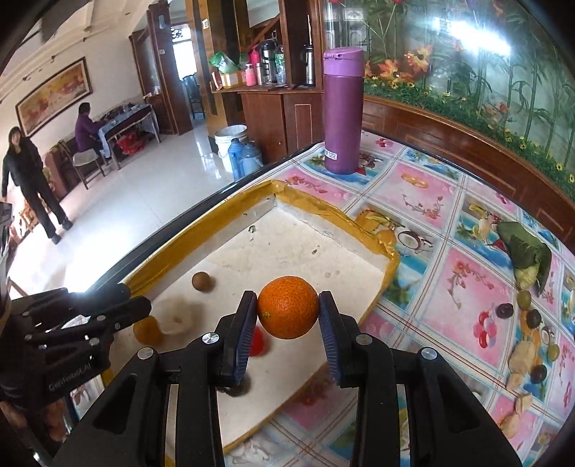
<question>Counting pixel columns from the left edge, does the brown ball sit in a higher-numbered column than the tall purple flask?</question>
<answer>No</answer>
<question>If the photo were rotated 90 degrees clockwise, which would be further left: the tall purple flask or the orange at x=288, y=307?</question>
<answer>The orange</answer>
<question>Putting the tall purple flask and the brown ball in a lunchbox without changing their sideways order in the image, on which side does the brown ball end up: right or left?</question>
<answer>Left</answer>
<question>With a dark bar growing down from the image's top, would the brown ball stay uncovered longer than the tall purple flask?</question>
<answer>Yes</answer>
